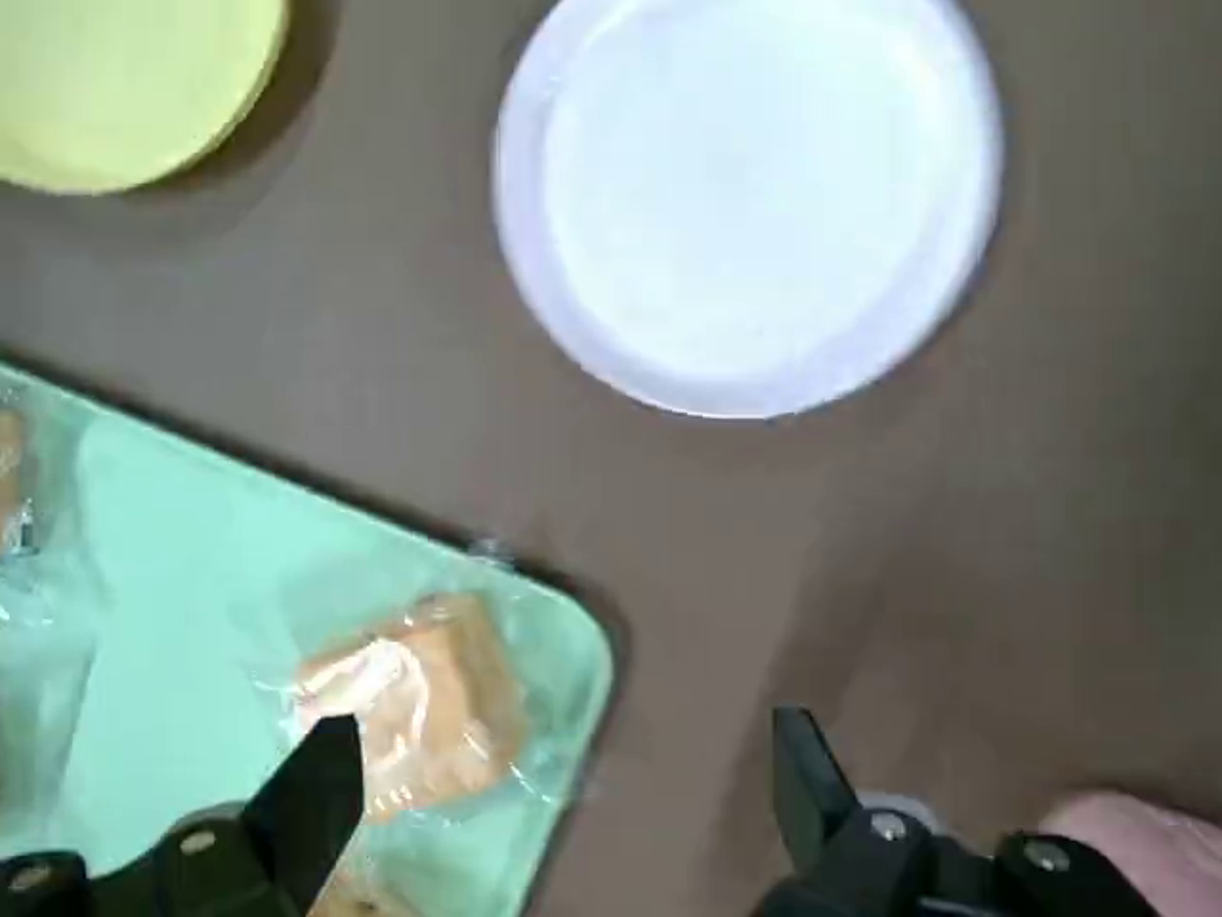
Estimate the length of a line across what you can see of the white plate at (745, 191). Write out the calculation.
Physical size: about 19.1 cm
Opposite edges: (493, 210), (997, 210)
Apparent size = 997 - 493 = 504 px
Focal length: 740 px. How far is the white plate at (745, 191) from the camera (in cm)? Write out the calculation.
Distance from the camera = focal length * physical size / apparent size = 740 * 19.1 / 504 = 28.0 cm
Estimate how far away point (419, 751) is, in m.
0.289
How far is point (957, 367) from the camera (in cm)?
29.6
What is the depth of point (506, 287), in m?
0.308
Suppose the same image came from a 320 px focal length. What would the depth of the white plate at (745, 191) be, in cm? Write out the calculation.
Distance from the camera = focal length * physical size / apparent size = 320 * 19.1 / 504 = 12.1 cm
